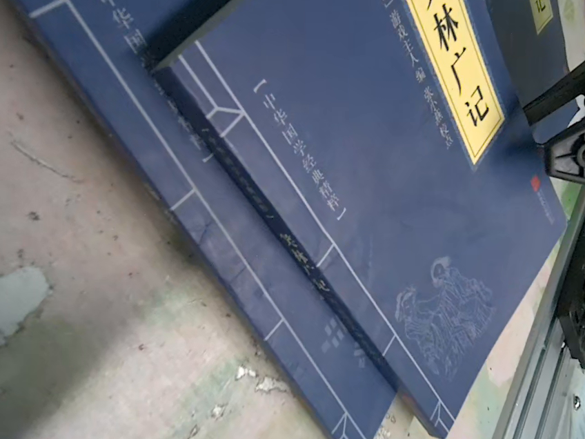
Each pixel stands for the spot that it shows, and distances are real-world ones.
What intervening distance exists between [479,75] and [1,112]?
0.539ft

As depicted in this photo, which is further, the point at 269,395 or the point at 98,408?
the point at 269,395

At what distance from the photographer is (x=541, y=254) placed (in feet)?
0.728

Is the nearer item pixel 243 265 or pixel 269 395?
pixel 243 265

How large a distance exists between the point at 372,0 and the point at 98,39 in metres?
0.084

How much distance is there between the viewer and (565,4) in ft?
1.276

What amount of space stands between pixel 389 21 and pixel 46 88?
0.103 meters

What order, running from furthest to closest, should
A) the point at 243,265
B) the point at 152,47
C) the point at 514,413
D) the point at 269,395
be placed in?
the point at 514,413 > the point at 269,395 > the point at 243,265 > the point at 152,47

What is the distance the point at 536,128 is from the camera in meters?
0.221

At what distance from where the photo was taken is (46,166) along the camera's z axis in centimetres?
12.4

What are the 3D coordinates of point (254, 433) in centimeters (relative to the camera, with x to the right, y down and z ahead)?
(-1.1, 6.6, 16.1)

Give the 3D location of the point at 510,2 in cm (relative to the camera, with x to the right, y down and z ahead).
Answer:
(13.4, -12.4, 26.5)

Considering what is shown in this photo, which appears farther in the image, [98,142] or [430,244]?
[430,244]

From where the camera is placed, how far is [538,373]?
1.036ft

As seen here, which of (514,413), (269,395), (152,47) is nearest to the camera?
(152,47)

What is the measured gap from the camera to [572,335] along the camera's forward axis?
344 millimetres

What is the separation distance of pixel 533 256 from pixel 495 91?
81 millimetres

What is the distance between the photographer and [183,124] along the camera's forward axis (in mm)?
125

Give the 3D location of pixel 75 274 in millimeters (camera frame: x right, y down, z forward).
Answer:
(-54, 13, 128)

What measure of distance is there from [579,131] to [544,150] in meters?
0.017

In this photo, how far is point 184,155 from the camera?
0.415 feet

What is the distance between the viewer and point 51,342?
0.409 ft
